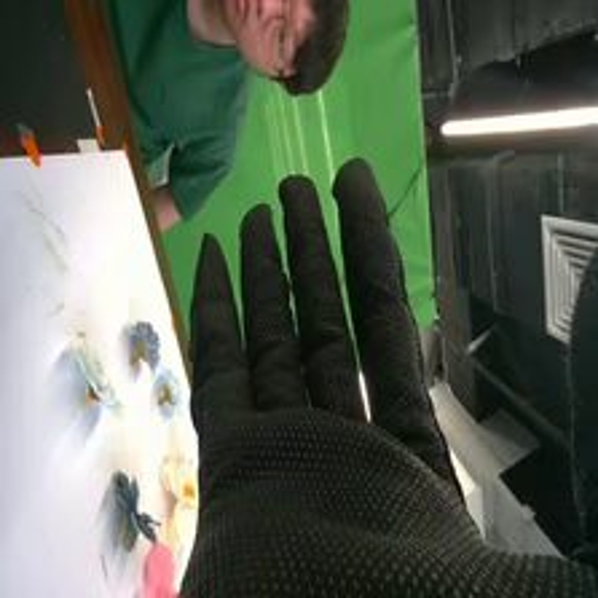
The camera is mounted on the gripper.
> How far is the yellow flower at <178, 484> from point <534, 521>? I need it in centimetres.
218.5
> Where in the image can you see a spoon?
No spoon visible.
